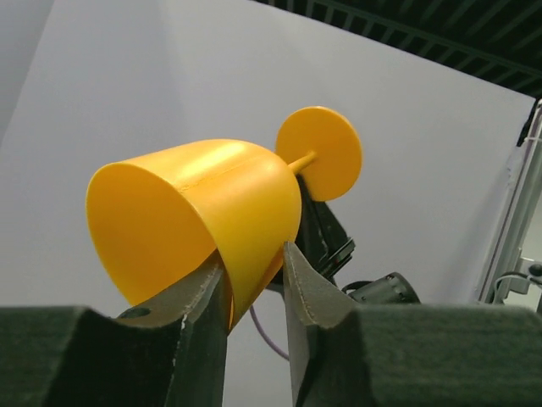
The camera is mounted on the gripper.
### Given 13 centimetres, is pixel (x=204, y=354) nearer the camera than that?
yes

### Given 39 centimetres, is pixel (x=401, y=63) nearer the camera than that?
no

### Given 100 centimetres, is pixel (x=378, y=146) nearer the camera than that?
yes

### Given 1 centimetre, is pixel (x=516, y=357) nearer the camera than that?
no

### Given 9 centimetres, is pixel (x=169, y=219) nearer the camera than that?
no

